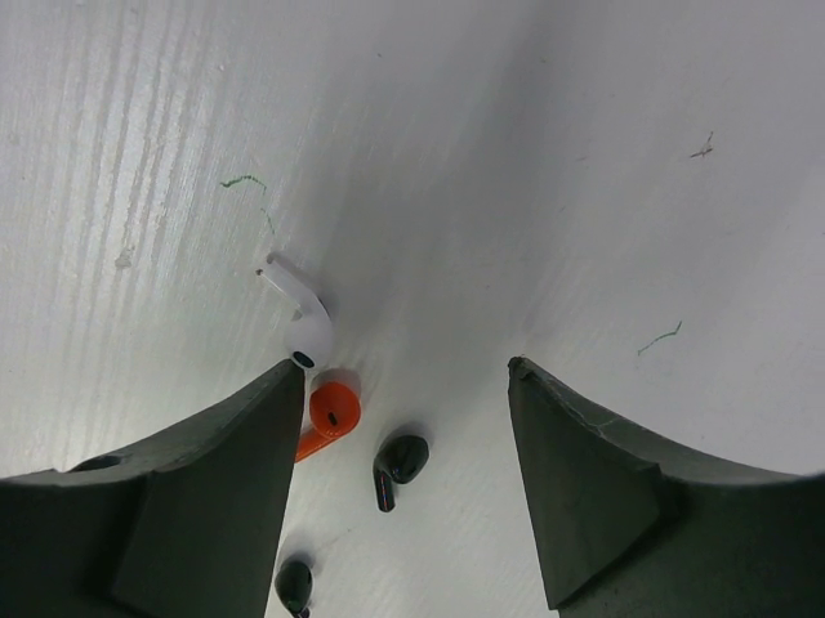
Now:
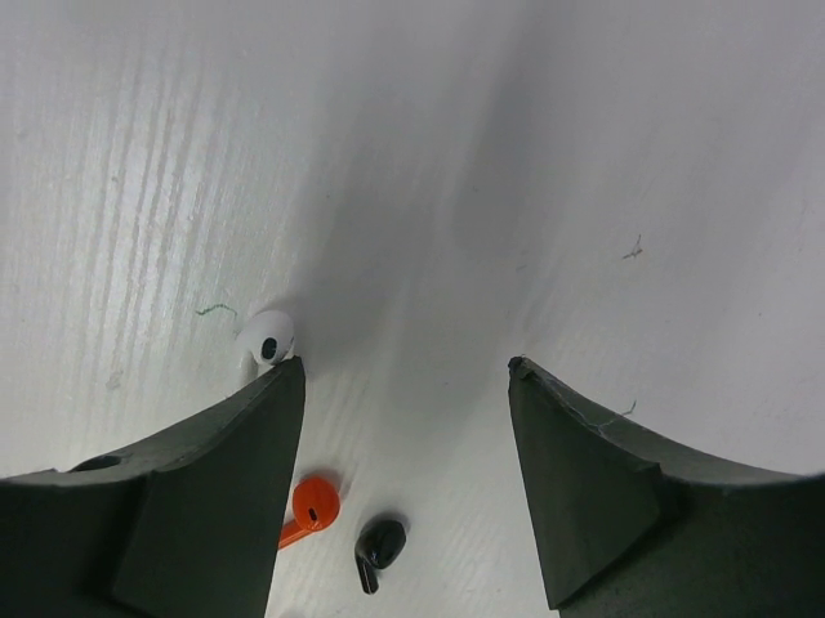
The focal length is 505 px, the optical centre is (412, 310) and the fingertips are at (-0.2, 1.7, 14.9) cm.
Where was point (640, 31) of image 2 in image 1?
out of view
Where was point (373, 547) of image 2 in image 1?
[395, 463]
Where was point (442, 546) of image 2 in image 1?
[464, 466]
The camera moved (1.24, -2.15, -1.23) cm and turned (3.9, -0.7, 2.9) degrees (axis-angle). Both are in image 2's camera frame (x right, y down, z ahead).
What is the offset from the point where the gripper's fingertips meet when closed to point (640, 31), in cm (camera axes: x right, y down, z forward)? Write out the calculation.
Same point in image 1: out of view, so can't triangulate
Depth ≈ 13.0 cm
Right of the camera = (x - centre x) * depth / focal length = (640 - 412) * 13.0 / 505 = 5.9 cm
Down from the camera = (y - centre y) * depth / focal length = (31 - 310) * 13.0 / 505 = -7.2 cm
From the fingertips = (right, down, depth) - fingertips = (5.9, -7.2, 13.0) - (-0.2, 1.7, 14.9) = (6.1, -8.9, -1.9) cm
If I closed now, would that point be between the fingertips? no
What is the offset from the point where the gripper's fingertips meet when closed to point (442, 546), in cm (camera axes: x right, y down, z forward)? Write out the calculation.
Same point in image 1: (464, 466)
Lens distortion: small
With the camera's turn undone = (464, 466) rotated by (-3.9, 0.7, -2.9) degrees = (480, 502)
Parallax in y = 502 - 546 = -44 px
Pixels from centre = 502 - 310 = 192 px
Depth = (focal length * move down - pixels from centre * move ahead) / parallax = (505 * (-2.15) - 192 * (-1.23)) / (-44) = (-1085.75 - (-236.16)) / (-44) = -849.59 / (-44) = 19.3 cm
Right of the camera = (x - centre x) * depth / focal length = (442 - 412) * 19.3 / 505 = 1.1 cm
Down from the camera = (y - centre y) * depth / focal length = (546 - 310) * 19.3 / 505 = 9.0 cm
From the fingertips = (right, down, depth) - fingertips = (1.1, 9.0, 19.3) - (-0.2, 1.7, 14.9) = (1.3, 7.3, 4.4) cm
If I closed now, would that point be between the fingertips? no
